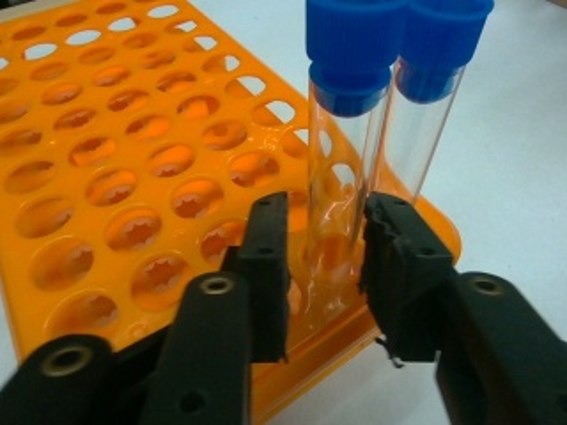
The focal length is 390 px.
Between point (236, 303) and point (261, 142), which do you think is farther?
point (261, 142)

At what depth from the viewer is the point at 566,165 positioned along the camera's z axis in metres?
0.198

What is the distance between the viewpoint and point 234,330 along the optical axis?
60 millimetres

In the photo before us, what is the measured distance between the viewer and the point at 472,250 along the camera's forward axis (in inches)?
6.67

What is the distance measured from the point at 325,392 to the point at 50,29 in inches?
8.96

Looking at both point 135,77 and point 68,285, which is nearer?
point 68,285

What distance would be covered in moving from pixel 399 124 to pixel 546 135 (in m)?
0.176

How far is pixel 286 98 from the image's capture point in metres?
0.163

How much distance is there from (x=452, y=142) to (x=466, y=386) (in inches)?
6.88

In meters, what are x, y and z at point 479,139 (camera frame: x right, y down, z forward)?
(0.110, -0.041, 0.213)

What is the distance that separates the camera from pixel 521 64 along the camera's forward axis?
0.255m

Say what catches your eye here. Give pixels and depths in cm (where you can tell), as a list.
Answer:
- orange rack (107, 190): 13.8 cm
- clear tube (341, 190)

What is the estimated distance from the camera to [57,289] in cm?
11.2

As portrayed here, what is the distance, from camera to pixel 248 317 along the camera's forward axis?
0.212 ft

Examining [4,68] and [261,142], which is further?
[4,68]

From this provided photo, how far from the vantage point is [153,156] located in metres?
0.145

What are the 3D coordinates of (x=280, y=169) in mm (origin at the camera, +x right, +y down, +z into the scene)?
(-1, -15, 137)

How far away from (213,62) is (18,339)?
138 mm
